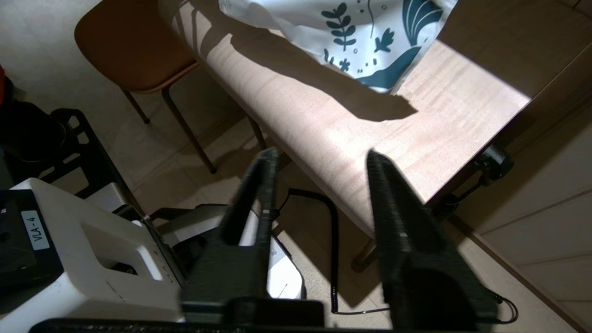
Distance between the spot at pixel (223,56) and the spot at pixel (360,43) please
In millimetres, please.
196
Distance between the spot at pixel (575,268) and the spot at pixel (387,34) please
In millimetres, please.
777
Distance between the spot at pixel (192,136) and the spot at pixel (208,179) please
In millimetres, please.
235
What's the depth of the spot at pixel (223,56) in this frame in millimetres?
380
